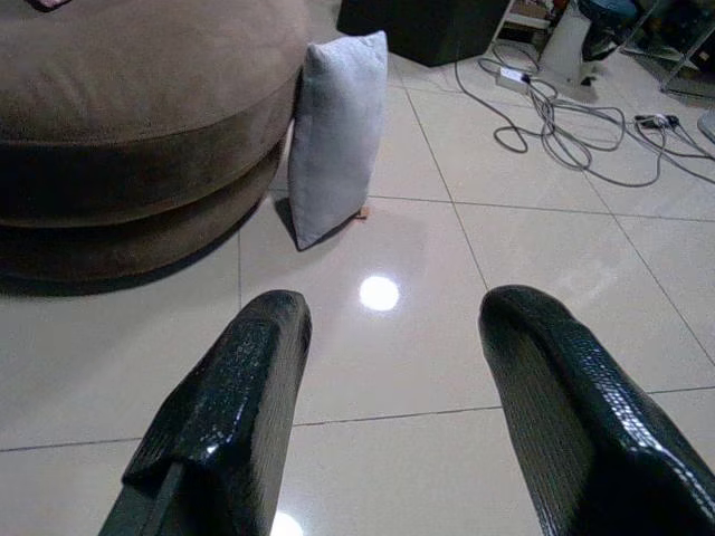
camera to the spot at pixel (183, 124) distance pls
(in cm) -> 61.5
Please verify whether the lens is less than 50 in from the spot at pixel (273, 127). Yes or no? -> Yes
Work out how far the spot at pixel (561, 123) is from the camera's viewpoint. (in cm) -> 167.3
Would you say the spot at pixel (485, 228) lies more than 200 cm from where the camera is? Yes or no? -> No
